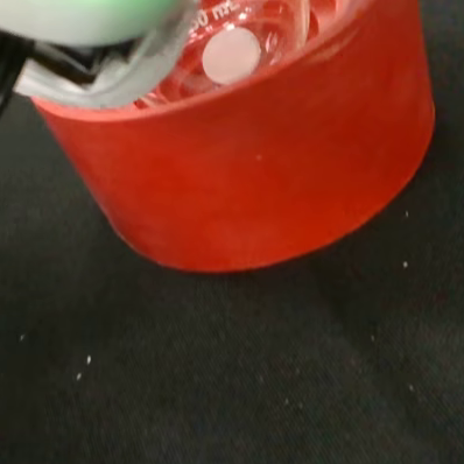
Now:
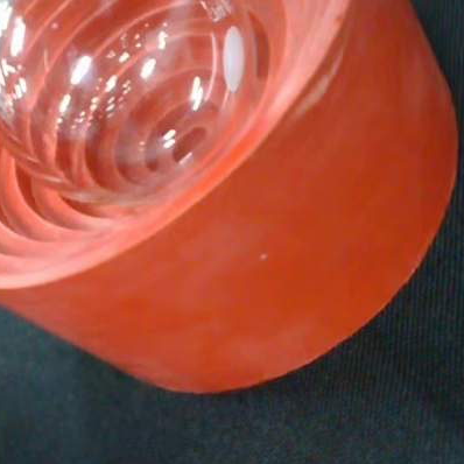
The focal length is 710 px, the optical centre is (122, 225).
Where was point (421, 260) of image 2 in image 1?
[367, 221]
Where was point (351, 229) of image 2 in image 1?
[322, 166]
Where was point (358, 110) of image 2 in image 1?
[353, 80]
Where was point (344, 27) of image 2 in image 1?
[361, 19]
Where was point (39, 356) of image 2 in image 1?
[67, 222]
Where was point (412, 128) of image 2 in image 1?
[389, 117]
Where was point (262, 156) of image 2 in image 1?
[279, 80]
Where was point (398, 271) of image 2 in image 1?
[347, 218]
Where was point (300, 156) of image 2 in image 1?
[303, 92]
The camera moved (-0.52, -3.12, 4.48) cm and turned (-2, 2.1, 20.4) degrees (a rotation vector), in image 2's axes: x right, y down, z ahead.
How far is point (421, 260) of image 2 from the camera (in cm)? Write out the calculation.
Same point in image 1: (367, 221)
Lens distortion: small
Corrected for the turn = (367, 221) rotated by (2, -2.1, -20.4) degrees = (319, 117)
Disparity in y = 117 - 260 = -143 px
Pixels from centre = 117 - 225 = -108 px
Depth = (focal length * move down - pixels from centre * move ahead) / disparity = (710 * (-3.12) - (-108) * 4.48) / (-143) = (-2215.2 - (-483.84)) / (-143) = -1731.36 / (-143) = 12.1 cm
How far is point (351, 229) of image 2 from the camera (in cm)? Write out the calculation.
Same point in image 1: (322, 166)
Lens distortion: small
Corrected for the turn = (322, 166) rotated by (2, -2.1, -20.4) degrees = (258, 81)
Disparity in y = 81 - 229 = -148 px
Pixels from centre = 81 - 225 = -144 px
Depth = (focal length * move down - pixels from centre * move ahead) / disparity = (710 * (-3.12) - (-144) * 4.48) / (-148) = (-2215.2 - (-645.12)) / (-148) = -1570.08 / (-148) = 10.6 cm
